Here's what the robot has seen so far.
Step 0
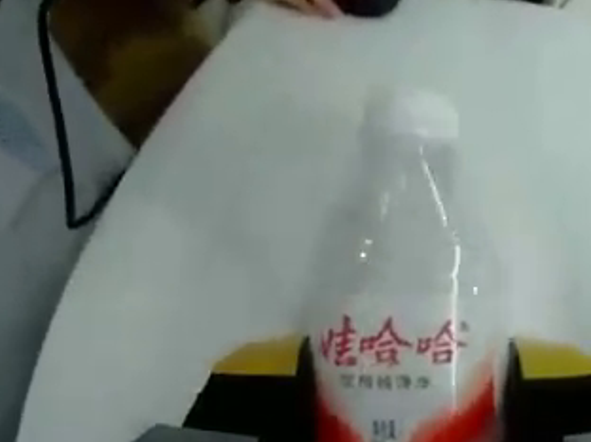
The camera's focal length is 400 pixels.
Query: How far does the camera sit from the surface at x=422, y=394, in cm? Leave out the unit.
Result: 7.8
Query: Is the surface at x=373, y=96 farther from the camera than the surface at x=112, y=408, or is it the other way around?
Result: surface at x=373, y=96
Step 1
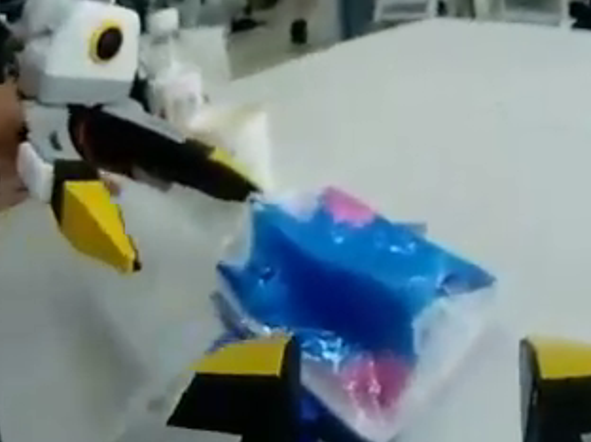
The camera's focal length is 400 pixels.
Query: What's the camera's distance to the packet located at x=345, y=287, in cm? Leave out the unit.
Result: 17.8
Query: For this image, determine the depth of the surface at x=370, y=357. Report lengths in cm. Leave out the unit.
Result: 17.4
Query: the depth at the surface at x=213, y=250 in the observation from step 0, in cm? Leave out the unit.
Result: 20.8
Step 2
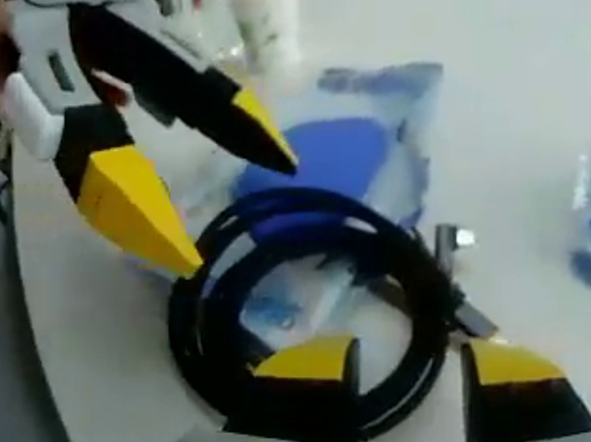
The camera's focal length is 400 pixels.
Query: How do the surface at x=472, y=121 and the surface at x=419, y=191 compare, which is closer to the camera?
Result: surface at x=419, y=191
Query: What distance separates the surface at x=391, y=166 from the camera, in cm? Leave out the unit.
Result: 22.4
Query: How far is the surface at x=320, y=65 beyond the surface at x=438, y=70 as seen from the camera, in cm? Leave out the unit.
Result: 10.4
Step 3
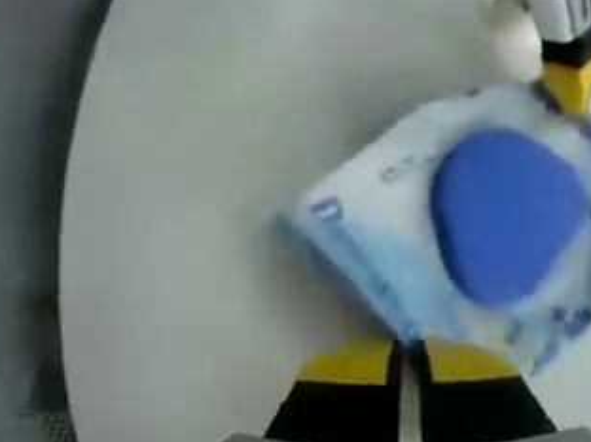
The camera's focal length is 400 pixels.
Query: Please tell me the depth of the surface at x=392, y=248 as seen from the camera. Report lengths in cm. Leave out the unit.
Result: 14.7
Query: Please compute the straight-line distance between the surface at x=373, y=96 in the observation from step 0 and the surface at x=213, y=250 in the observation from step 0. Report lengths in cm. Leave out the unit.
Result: 15.0
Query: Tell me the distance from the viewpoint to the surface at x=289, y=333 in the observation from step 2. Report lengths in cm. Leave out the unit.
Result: 15.7
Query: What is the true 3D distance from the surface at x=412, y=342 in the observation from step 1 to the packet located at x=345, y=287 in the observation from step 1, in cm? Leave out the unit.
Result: 3.8
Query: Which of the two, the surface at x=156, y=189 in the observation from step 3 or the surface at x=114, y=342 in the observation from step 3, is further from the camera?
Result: surface at x=156, y=189 in the observation from step 3
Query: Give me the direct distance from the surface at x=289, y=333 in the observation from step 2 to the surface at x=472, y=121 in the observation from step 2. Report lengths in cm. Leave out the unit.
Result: 18.6
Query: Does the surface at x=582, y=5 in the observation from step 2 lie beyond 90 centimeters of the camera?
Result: No.
